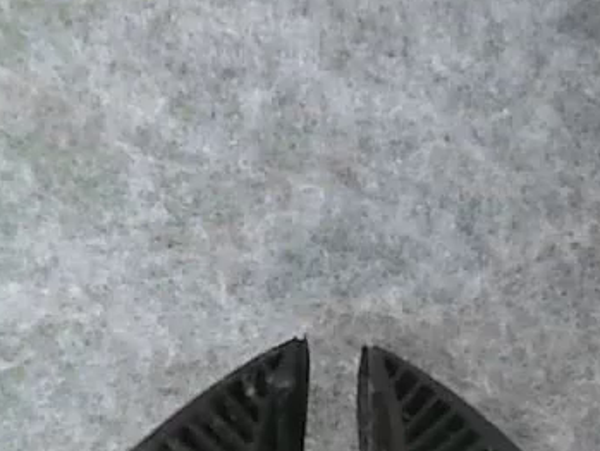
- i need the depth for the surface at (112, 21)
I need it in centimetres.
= 14.6
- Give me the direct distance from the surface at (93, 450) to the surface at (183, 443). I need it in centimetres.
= 4.0
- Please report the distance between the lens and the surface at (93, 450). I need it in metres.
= 0.137
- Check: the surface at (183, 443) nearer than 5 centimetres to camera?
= nope
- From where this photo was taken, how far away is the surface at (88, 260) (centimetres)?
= 14.1
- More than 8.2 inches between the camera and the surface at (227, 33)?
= nope
